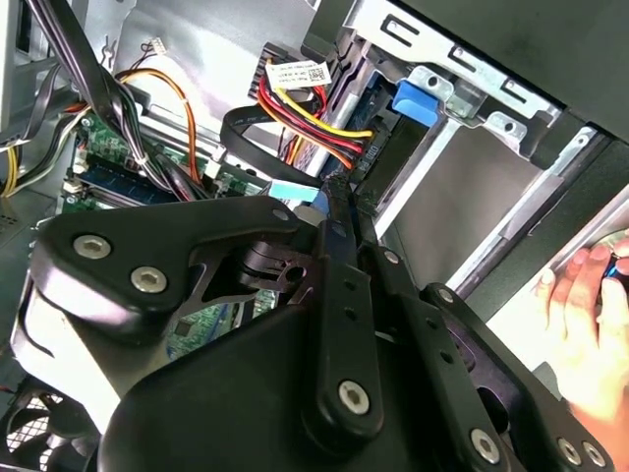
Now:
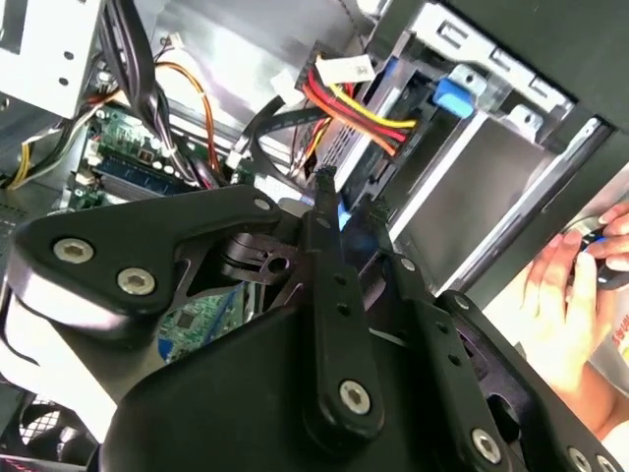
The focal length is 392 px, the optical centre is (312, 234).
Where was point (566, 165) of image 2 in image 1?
[558, 180]
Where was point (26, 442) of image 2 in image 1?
[13, 448]
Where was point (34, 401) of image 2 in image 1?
[29, 405]
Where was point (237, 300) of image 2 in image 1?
[229, 312]
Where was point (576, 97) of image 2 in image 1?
[562, 103]
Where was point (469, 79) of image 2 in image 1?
[432, 81]
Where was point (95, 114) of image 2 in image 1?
[80, 122]
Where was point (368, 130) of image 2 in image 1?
[321, 141]
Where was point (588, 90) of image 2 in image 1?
[575, 96]
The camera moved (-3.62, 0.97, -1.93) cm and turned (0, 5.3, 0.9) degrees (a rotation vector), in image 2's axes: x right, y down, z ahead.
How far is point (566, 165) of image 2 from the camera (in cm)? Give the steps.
Same point in image 1: (558, 180)
Lens distortion: small
Corrected for the turn = (558, 180) rotated by (0, -5.3, -0.9) degrees = (509, 179)
Shift in x = 509 - 566 = -57 px
Pixels from centre = 509 - 312 = 197 px
Depth = (focal length × move right - pixels from centre × move ahead) / shift = (392 × (-3.62) - 197 × (-1.93)) / (-57) = (-1419.04 - (-380.21)) / (-57) = -1038.83 / (-57) = 18.2 cm
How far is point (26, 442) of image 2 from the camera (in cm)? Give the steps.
Same point in image 1: (13, 448)
Lens distortion: small
Corrected for the turn = (13, 448) rotated by (0, -5.3, -0.9) degrees = (-45, 471)
Shift in x = -45 - 26 = -71 px
Pixels from centre = -45 - 312 = -357 px
Depth = (focal length × move right - pixels from centre × move ahead) / shift = (392 × (-3.62) - (-357) × (-1.93)) / (-71) = (-1419.04 - 689.01) / (-71) = -2108.05 / (-71) = 29.7 cm
